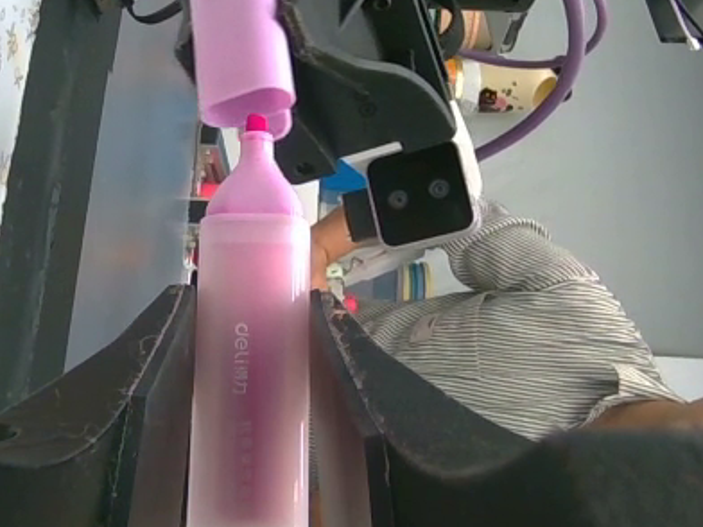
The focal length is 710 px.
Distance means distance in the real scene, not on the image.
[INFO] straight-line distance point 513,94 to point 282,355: 278.0 cm
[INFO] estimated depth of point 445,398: 8.7 cm
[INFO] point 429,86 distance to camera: 24.8 cm
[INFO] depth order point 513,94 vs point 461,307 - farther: point 513,94
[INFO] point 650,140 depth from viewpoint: 283.3 cm
